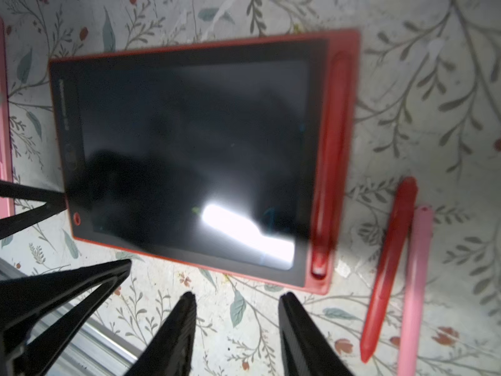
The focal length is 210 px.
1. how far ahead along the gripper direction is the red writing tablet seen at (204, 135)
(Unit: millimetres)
70 mm
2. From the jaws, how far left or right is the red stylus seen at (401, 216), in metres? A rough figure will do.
Right 0.09 m
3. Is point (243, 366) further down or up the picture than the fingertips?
Down
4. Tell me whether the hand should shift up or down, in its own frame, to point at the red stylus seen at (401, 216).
Up
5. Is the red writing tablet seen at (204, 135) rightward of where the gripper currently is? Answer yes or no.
No
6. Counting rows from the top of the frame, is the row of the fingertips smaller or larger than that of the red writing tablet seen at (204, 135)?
Larger
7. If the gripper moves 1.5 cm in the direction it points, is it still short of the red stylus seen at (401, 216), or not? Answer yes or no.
Yes
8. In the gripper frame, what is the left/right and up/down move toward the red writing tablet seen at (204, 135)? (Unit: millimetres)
Left 24 mm; up 54 mm
